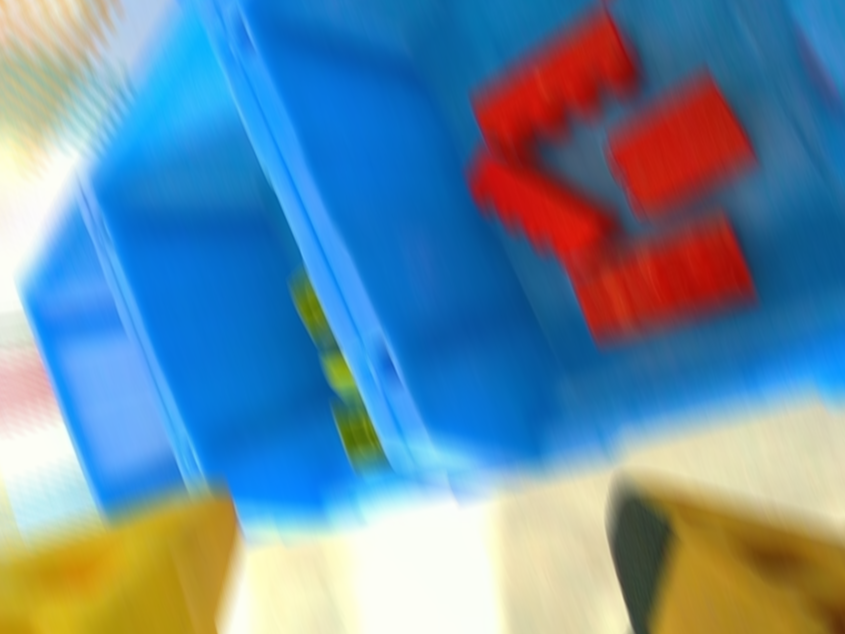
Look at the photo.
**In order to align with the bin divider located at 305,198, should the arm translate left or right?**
left

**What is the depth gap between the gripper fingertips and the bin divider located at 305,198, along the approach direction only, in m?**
approximately 0.119 meters

